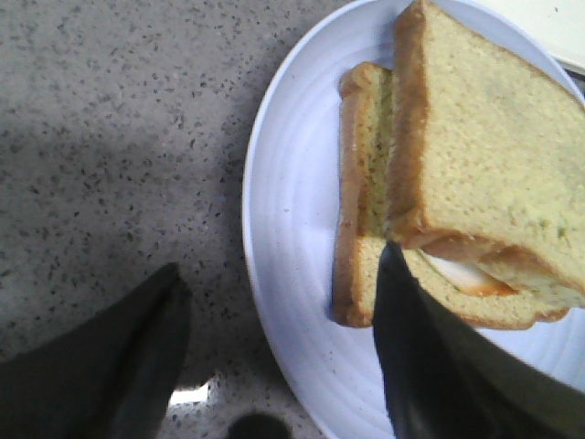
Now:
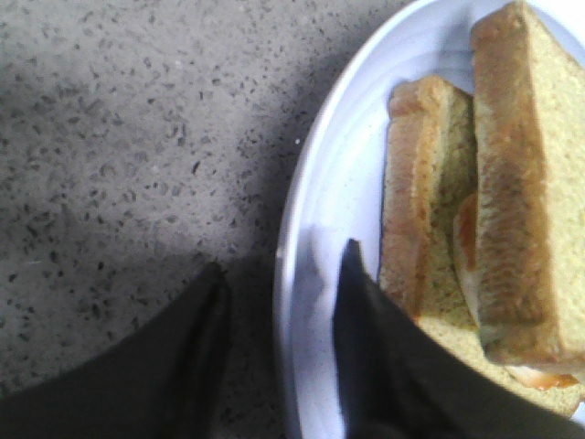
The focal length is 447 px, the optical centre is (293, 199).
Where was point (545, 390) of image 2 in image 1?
[484, 296]
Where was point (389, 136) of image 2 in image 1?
[341, 112]
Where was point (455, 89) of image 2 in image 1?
[385, 70]
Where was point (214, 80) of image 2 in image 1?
[201, 84]
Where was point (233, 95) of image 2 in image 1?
[216, 93]
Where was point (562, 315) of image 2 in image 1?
[430, 204]
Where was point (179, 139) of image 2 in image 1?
[179, 125]
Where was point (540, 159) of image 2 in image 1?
[424, 106]
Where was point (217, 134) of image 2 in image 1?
[206, 120]
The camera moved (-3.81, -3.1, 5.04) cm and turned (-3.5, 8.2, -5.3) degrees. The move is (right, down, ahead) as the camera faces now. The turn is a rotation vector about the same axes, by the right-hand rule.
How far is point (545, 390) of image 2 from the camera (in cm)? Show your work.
Same point in image 1: (484, 296)
Lens distortion: small
Corrected for the turn = (484, 296) rotated by (3.5, -8.2, 5.3) degrees = (403, 277)
Parallax in x = 403 − 545 = -142 px
Pixels from centre = 403 − 293 = 110 px
Depth = (focal length × move right − pixels from centre × move ahead) ÷ parallax = (447 × (-3.81) − 110 × 5.04) ÷ (-142) = (-1703.07 − 554.4) ÷ (-142) = -2257.47 ÷ (-142) = 15.9 cm
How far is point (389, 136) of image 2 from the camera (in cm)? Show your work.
Same point in image 1: (341, 112)
Lens distortion: small
Corrected for the turn = (341, 112) rotated by (3.5, -8.2, 5.3) degrees = (286, 86)
Parallax in x = 286 − 389 = -103 px
Pixels from centre = 286 − 293 = -7 px
Depth = (focal length × move right − pixels from centre × move ahead) ÷ parallax = (447 × (-3.81) − (-7) × 5.04) ÷ (-103) = (-1703.07 − (-35.28)) ÷ (-103) = -1667.79 ÷ (-103) = 16.2 cm
